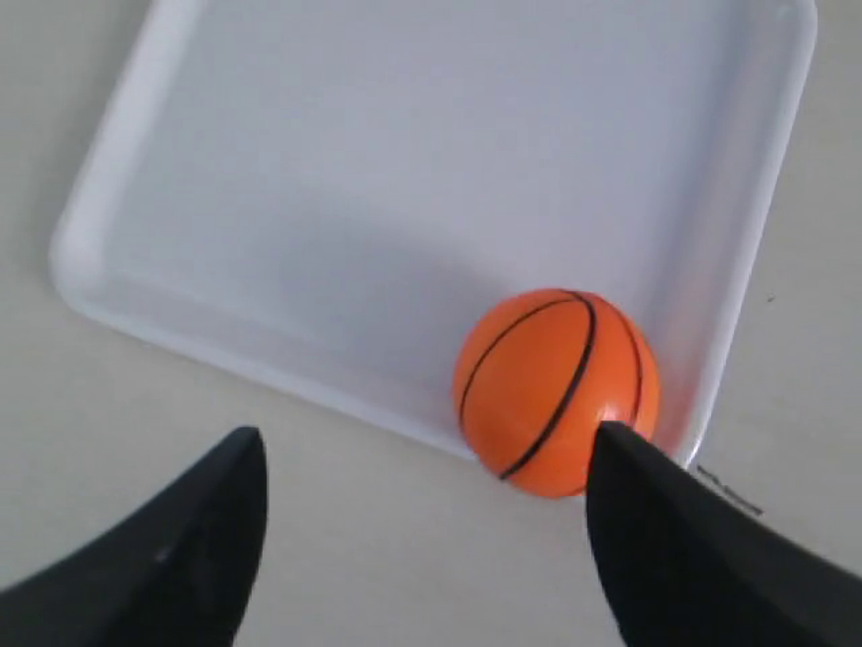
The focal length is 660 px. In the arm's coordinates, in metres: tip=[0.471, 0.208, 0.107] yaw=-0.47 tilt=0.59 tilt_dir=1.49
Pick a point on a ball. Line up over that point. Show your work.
Ball: pixel (555, 392)
Where the gripper would land: (475, 457)
Offset right in the picture ~ 0.021 m
Offset up in the picture ~ 0.016 m
Picture right, in the arm's axes = (cos(yaw), sin(yaw)) = (cos(-0.47), sin(-0.47)) = (0.892, -0.453)
Picture up, in the arm's axes = (-sin(yaw), cos(yaw)) = (0.453, 0.892)
Move = offset right * picture right + offset up * picture up = 0.021 * (0.892, -0.453) + 0.016 * (0.453, 0.892) = (0.026, 0.005) m
New position = tip + move = (0.471, 0.208) + (0.026, 0.005) = (0.497, 0.213) m
Distance to move = sqrt(0.026**2 + 0.005**2) = 0.026 m
Lined up before the move (within 0.02 m)? 0.026 >= 0.02, so no
